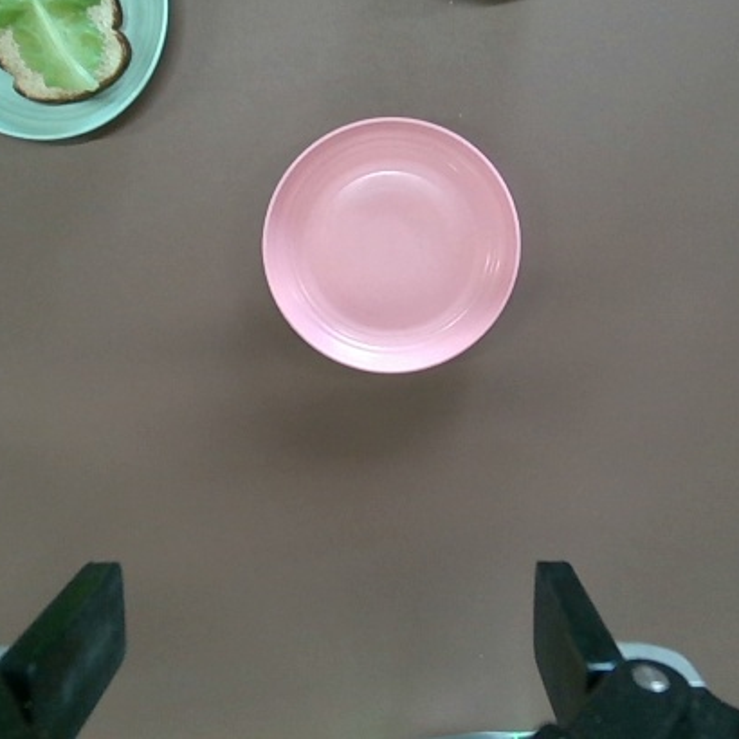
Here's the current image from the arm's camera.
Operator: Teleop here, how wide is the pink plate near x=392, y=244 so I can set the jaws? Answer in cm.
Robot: 19.5 centimetres
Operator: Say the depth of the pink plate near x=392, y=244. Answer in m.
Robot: 0.557 metres
